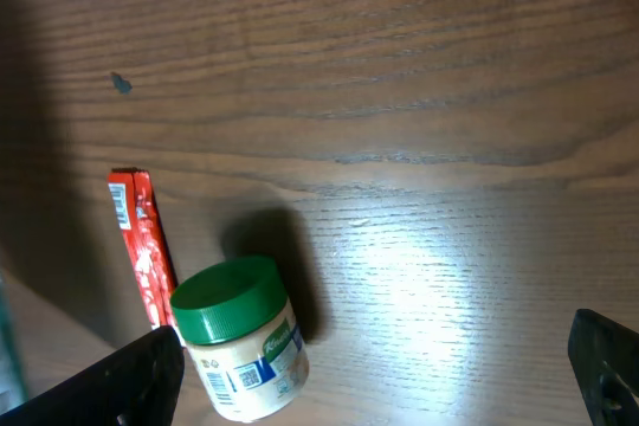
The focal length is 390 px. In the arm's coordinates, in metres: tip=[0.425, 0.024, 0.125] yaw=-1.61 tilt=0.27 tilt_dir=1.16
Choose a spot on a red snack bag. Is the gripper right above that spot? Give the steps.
Red snack bag: pixel (130, 188)
Going straight down, the gripper lands at: (425, 198)
Offset right in the image ≈ -0.205 m
Offset up in the image ≈ -0.008 m, ignoring height (the point only appears above the landing spot because of the viewpoint)
Image right, in the arm's axes = (cos(yaw), sin(yaw)) = (cos(-1.61), sin(-1.61)) = (-0.039, -0.999)
Image up, in the arm's axes = (-sin(yaw), cos(yaw)) = (0.999, -0.039)
Move = offset right × image right + offset up × image up = -0.205 × (-0.039, -0.999) + (-0.008) × (0.999, -0.039) = (0.000, 0.205) m
Target = tip + move = (0.425, 0.024) + (0.000, 0.205) = (0.425, 0.229) m
Length of the move = √(0.000² + 0.205²) = 0.205 m
Lined up (within 0.02 m)? 0.205 ≥ 0.02, so no
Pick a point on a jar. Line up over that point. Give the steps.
Jar: pixel (231, 303)
Going straight down, the gripper lands at: (425, 198)
Offset right in the image ≈ -0.098 m
Offset up in the image ≈ -0.053 m
Image right, in the arm's axes = (cos(yaw), sin(yaw)) = (cos(-1.61), sin(-1.61)) = (-0.039, -0.999)
Image up, in the arm's axes = (-sin(yaw), cos(yaw)) = (0.999, -0.039)
Move = offset right × image right + offset up × image up = -0.098 × (-0.039, -0.999) + (-0.053) × (0.999, -0.039) = (-0.049, 0.100) m
Target = tip + move = (0.425, 0.024) + (-0.049, 0.100) = (0.376, 0.124) m
Length of the move = √((-0.049)² + 0.100²) = 0.111 m
Lined up before moving (within 0.02 m)? 0.111 ≥ 0.02, so no
